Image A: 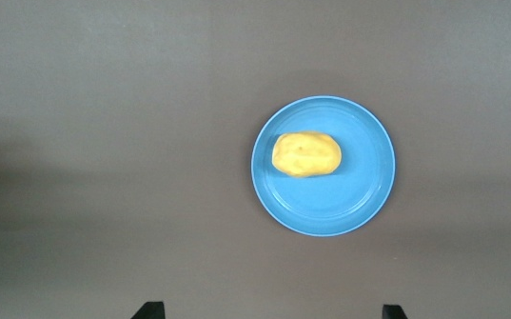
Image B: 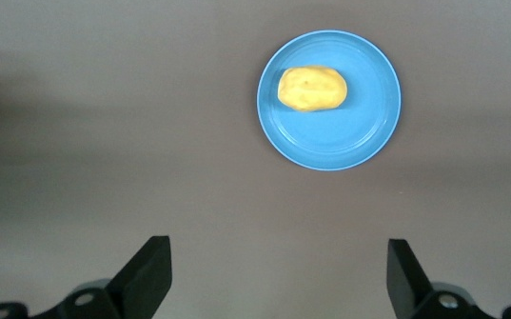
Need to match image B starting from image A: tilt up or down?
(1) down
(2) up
1
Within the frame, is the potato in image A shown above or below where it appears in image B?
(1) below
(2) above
1
